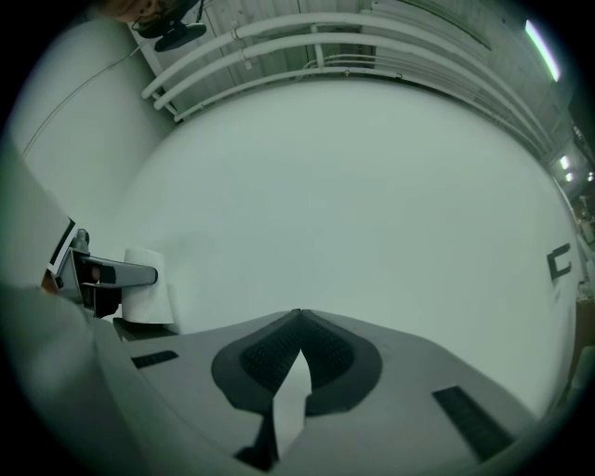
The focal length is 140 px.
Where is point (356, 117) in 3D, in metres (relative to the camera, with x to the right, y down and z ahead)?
(0.177, -0.369, 0.335)

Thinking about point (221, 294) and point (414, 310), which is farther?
point (221, 294)

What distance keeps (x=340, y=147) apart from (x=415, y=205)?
0.655 feet

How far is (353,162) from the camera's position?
253 mm

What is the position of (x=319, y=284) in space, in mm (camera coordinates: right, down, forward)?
(26, 61, 174)

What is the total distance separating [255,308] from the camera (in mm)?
174

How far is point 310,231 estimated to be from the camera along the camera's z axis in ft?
0.675

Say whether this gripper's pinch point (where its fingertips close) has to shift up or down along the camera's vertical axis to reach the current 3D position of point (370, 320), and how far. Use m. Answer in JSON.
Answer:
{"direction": "down", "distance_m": 0.049}

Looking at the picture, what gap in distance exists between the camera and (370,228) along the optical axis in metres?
0.194

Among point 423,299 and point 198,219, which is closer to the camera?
point 423,299

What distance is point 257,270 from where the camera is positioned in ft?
0.636

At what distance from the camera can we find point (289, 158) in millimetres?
281

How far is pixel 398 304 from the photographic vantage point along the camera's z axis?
0.488 ft

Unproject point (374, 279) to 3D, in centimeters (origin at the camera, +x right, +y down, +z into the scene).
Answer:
(9.8, 5.4, 16.6)

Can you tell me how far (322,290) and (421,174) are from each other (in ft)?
1.004

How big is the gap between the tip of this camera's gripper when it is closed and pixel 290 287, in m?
0.073

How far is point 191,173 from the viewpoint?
34.5 centimetres

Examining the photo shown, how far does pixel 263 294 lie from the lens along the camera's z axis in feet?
0.589

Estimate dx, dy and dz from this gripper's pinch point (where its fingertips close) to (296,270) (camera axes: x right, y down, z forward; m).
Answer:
(0.003, -0.009, 0.080)

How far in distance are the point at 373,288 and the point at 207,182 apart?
40.5cm

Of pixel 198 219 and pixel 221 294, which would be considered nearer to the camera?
pixel 221 294

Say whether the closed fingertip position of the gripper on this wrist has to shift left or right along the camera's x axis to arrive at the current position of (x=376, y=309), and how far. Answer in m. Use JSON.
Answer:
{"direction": "right", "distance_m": 0.104}

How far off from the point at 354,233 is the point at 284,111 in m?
0.520

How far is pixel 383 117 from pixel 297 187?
1.345 feet

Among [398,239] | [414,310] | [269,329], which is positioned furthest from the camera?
[398,239]

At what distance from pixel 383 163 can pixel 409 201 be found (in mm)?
101

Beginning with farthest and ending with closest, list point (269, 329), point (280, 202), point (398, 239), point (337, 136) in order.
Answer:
point (337, 136), point (280, 202), point (398, 239), point (269, 329)
